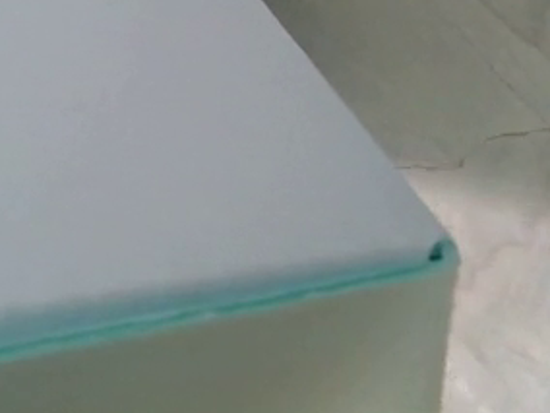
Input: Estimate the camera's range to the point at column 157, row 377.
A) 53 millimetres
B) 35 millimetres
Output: A
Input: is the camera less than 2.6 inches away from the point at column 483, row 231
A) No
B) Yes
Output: A
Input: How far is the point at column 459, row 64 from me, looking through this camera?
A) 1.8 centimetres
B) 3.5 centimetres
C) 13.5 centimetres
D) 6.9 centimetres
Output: C
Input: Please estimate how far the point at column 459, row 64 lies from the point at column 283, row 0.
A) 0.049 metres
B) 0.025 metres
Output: A
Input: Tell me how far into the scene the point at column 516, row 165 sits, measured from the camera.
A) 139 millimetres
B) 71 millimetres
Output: A
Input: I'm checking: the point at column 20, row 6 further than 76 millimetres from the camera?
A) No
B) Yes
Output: B
